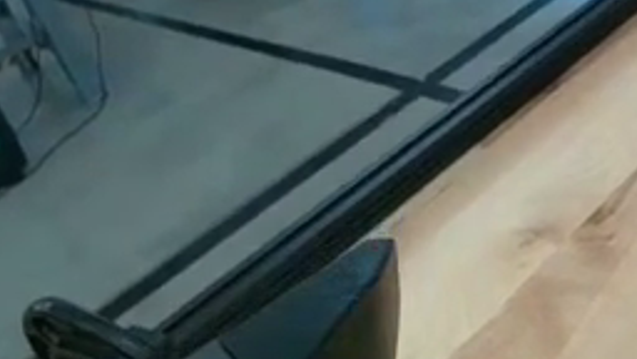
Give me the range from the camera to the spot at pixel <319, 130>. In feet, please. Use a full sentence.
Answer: From the look of it, the spot at pixel <319, 130> is 7.5 feet from the camera.
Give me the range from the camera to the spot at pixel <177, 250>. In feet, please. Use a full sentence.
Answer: From the look of it, the spot at pixel <177, 250> is 6.7 feet from the camera.
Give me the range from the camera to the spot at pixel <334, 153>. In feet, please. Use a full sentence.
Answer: From the look of it, the spot at pixel <334, 153> is 7.1 feet from the camera.
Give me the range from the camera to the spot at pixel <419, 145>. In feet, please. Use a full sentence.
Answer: From the look of it, the spot at pixel <419, 145> is 1.5 feet from the camera.
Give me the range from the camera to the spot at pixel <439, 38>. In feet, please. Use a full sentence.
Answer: From the look of it, the spot at pixel <439, 38> is 8.4 feet from the camera.
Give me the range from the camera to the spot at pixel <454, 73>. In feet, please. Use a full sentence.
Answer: From the look of it, the spot at pixel <454, 73> is 7.6 feet from the camera.
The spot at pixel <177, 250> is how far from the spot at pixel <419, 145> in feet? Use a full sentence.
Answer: Measured in 3D, the distance from the spot at pixel <419, 145> to the spot at pixel <177, 250> is 5.4 feet.
